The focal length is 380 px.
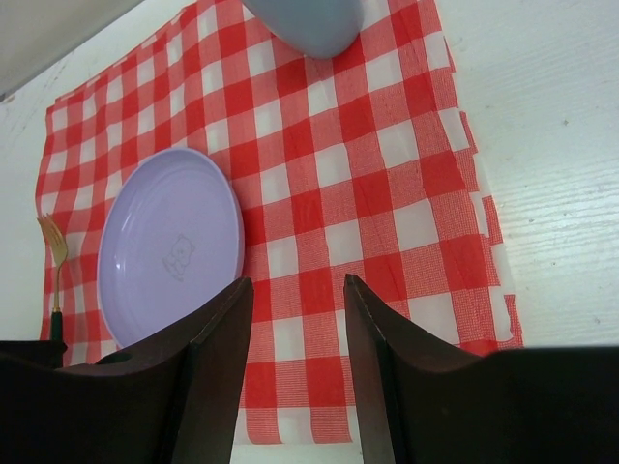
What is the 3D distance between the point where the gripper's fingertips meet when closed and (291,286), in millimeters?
153

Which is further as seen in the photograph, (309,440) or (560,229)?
(309,440)

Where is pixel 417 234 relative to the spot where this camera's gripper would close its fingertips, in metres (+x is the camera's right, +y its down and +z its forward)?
(0.076, -0.019, 0.108)

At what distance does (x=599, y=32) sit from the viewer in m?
0.234

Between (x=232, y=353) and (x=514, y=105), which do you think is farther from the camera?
(x=514, y=105)

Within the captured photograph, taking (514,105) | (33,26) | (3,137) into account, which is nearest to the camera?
(514,105)

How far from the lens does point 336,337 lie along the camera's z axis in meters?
0.273

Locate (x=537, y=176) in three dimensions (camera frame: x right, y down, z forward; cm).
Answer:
(14.0, -3.6, 23.5)

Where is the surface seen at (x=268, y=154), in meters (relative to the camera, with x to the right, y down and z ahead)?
(-0.038, -0.071, 0.335)

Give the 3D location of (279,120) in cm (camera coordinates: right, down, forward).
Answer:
(-2.9, -10.1, 33.7)

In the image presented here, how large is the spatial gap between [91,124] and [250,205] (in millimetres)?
309

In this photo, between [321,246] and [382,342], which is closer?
[382,342]

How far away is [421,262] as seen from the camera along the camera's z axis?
0.251 m

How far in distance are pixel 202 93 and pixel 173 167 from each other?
81mm

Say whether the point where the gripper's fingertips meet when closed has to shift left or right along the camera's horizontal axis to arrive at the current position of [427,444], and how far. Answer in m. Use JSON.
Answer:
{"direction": "right", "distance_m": 0.020}

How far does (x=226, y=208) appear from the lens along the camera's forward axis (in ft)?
1.113

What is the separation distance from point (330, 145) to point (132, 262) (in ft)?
0.797

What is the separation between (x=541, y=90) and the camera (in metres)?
0.243

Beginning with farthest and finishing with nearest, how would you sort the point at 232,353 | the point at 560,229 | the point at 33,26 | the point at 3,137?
the point at 3,137
the point at 33,26
the point at 560,229
the point at 232,353

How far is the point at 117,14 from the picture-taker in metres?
0.524

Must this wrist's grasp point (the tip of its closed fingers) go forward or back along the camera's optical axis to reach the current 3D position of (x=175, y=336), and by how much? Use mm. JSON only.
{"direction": "back", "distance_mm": 62}

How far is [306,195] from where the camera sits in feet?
1.016

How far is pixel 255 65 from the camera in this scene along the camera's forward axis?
35.9cm

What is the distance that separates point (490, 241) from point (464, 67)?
0.422ft

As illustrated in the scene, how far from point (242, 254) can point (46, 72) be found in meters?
0.549

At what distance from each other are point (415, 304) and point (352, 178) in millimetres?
106

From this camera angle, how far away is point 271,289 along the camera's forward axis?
30.8 centimetres
